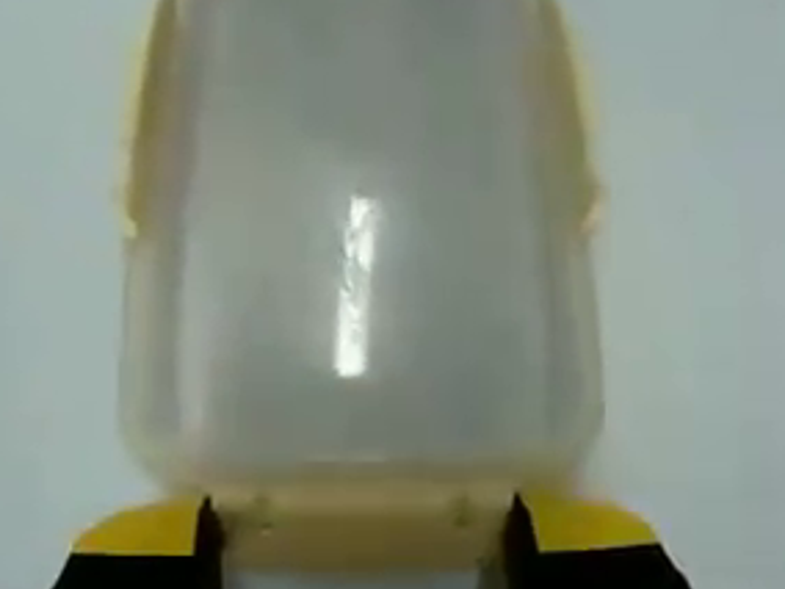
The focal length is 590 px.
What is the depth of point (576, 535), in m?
0.085
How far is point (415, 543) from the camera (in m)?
0.113
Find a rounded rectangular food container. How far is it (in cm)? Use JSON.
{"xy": [360, 194], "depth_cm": 14.6}
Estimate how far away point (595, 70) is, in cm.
16.1
